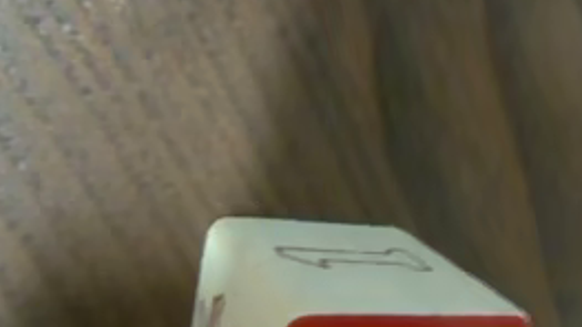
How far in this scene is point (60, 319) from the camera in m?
0.091

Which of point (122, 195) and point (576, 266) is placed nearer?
point (122, 195)

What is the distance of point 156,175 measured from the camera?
9.1cm

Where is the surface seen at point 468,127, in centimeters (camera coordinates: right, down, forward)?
(2.6, -0.5, 10.5)

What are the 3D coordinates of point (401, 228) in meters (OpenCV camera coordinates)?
(0.016, 0.010, 0.105)

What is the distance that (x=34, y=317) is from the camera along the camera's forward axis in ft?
0.296

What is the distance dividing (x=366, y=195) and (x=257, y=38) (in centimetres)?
2.7

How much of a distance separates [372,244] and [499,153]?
0.091ft

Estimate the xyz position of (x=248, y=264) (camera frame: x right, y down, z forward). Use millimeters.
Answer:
(-5, 11, 81)

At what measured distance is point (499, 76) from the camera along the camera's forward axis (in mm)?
104

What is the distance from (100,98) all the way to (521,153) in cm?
6.2

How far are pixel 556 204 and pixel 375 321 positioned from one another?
5.6 cm

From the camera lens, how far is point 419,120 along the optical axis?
0.334 ft

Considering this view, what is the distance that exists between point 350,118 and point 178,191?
0.025m

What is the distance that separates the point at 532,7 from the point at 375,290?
0.052 metres

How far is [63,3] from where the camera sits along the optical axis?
8.3 centimetres

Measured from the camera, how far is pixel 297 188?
0.098 m

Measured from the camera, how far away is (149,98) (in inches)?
3.49

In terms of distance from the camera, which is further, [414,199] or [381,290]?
[414,199]

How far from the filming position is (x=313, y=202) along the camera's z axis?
0.325 ft

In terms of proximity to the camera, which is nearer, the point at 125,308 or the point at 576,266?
the point at 125,308
